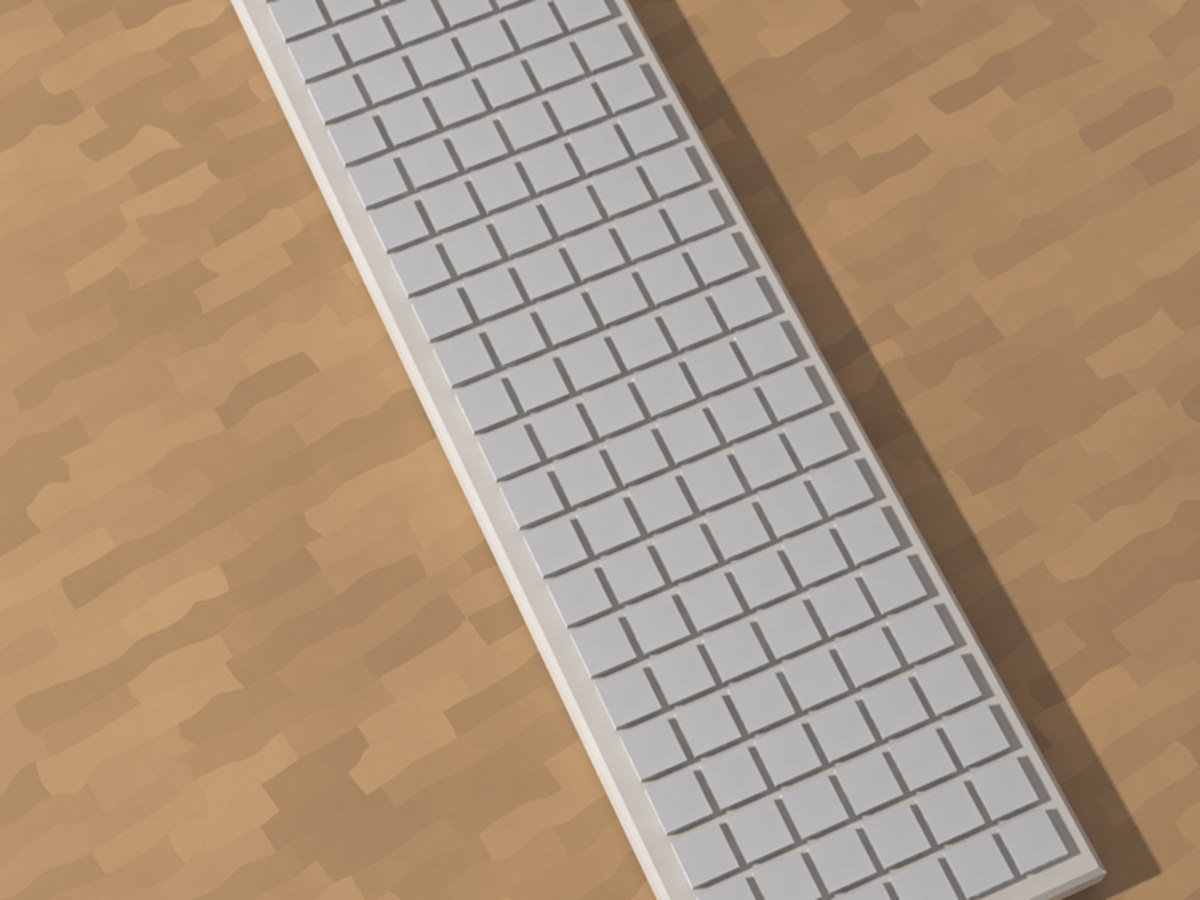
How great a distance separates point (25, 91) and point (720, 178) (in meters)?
0.254

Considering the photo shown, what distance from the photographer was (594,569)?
87.3 centimetres

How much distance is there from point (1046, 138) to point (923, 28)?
63 millimetres

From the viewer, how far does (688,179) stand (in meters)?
0.933

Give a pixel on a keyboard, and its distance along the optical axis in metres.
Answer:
(664, 461), 0.887 metres

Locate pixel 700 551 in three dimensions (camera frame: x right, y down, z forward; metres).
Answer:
(0.033, 0.033, 0.873)

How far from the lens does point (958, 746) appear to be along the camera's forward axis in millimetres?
845

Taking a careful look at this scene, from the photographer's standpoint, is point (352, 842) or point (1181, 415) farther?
point (1181, 415)

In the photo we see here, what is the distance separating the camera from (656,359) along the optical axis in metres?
0.904

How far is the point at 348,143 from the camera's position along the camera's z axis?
3.079ft

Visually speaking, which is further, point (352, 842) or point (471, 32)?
point (471, 32)

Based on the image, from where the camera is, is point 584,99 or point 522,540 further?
point 584,99

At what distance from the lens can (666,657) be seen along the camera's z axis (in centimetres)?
85.7

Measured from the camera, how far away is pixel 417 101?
946 millimetres

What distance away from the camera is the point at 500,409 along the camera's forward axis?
2.934 ft

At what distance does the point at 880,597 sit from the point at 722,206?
156 millimetres

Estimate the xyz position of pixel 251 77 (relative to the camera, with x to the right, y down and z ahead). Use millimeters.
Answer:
(-126, -135, 970)

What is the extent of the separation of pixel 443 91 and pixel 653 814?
0.902 feet
